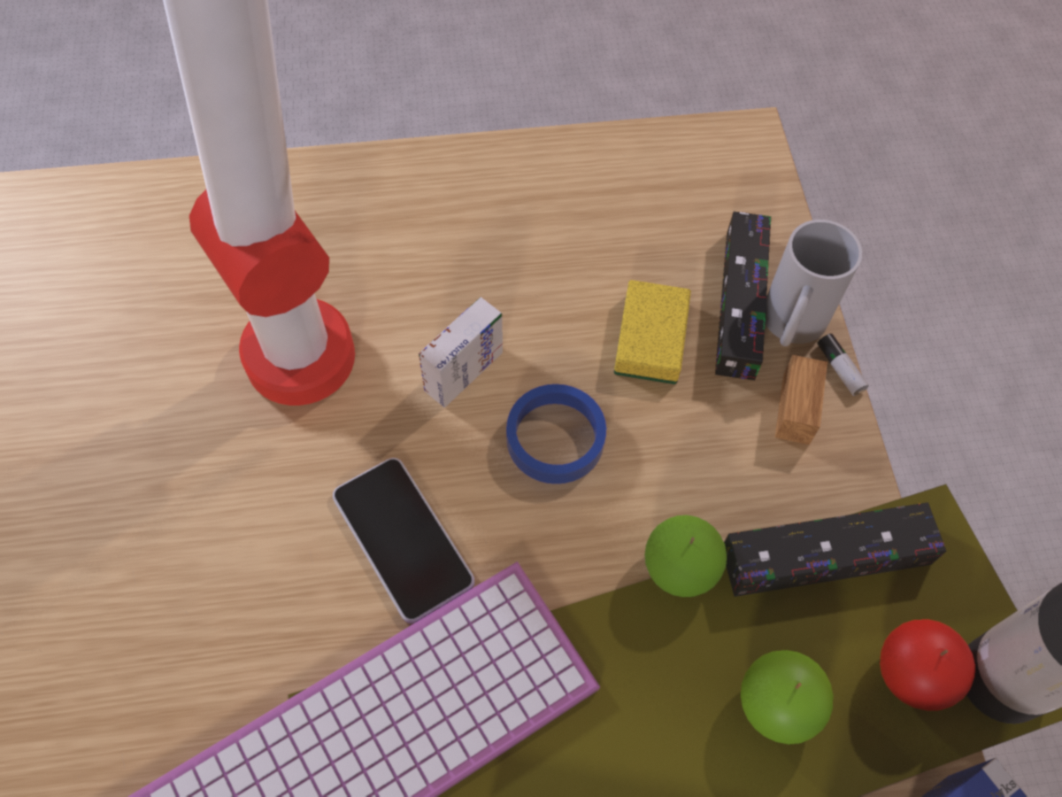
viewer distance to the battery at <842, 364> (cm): 100
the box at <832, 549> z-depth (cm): 89
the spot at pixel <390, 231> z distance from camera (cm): 109
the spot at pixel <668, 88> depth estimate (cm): 221
